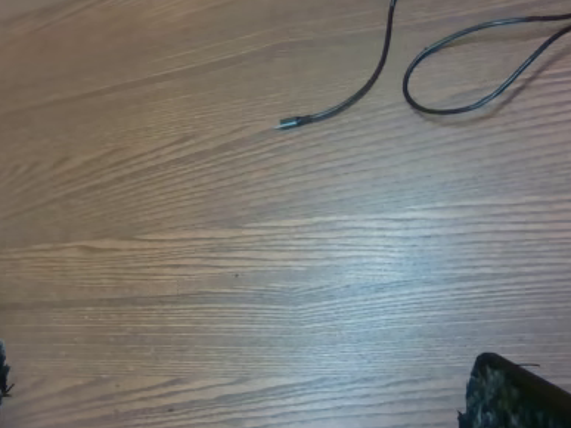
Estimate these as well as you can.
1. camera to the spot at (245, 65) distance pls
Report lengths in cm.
58.8 centimetres
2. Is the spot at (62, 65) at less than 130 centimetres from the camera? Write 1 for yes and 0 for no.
1
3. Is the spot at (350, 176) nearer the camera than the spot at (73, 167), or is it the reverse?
The spot at (350, 176)
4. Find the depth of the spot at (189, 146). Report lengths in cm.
58.1 centimetres
